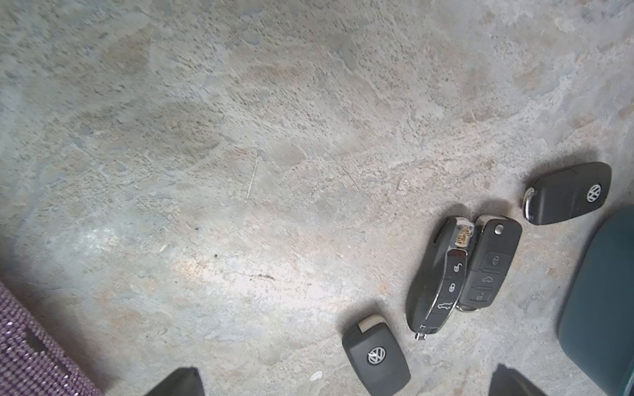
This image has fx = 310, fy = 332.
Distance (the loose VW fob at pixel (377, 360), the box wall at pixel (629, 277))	18.7 cm
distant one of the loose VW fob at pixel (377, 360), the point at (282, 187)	the loose VW fob at pixel (377, 360)
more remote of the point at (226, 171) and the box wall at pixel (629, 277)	the box wall at pixel (629, 277)
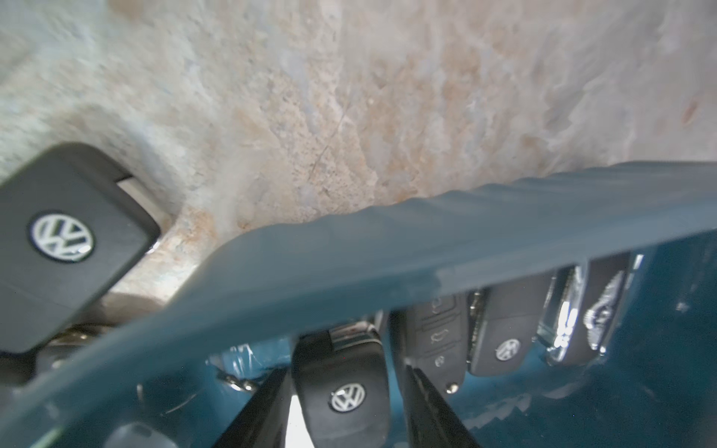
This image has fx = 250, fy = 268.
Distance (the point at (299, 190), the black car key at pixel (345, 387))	6.5 cm
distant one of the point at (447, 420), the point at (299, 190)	the point at (299, 190)
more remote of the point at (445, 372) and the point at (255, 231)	the point at (445, 372)
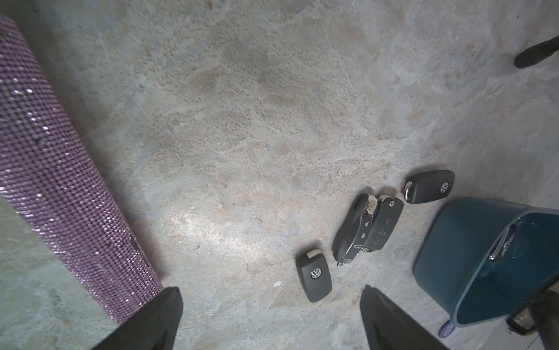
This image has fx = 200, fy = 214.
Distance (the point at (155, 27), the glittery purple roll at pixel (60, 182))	9.9 cm
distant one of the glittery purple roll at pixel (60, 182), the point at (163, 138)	the point at (163, 138)
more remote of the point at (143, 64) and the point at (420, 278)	the point at (420, 278)
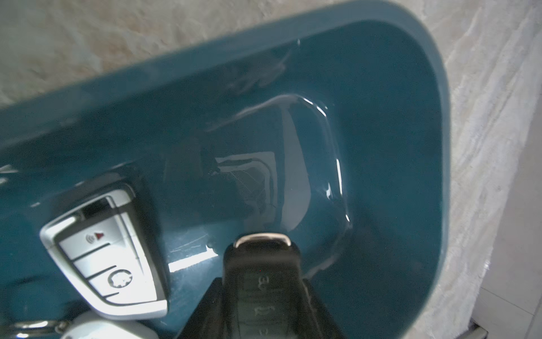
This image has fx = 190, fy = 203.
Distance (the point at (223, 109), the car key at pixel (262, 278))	7.8 cm
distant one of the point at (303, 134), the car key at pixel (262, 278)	the point at (303, 134)
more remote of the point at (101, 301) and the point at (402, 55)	the point at (101, 301)
